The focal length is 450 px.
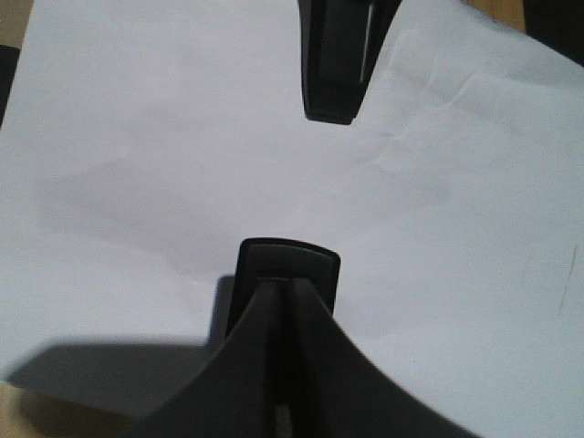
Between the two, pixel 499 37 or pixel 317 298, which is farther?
pixel 499 37

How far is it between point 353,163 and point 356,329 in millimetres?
89

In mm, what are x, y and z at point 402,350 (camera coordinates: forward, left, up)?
(216, -59, -70)

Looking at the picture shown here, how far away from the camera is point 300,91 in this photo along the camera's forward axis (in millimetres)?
267

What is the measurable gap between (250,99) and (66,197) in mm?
112

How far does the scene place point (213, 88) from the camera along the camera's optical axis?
10.17 inches

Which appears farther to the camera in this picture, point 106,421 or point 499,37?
point 499,37

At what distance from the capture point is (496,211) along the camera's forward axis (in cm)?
24.8

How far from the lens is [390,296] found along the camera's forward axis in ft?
0.74

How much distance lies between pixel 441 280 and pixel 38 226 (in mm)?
203

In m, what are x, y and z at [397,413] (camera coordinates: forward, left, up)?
(0.063, -0.016, -0.029)

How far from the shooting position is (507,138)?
26.6 centimetres

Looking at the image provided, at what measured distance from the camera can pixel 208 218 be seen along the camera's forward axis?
0.761 feet

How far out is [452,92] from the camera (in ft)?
0.91

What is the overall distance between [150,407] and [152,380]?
0.01m

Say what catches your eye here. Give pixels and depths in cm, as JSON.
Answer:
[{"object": "white paper", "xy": [163, 137], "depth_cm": 24.6}]

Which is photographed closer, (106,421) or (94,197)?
(106,421)

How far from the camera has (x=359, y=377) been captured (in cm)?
7.4
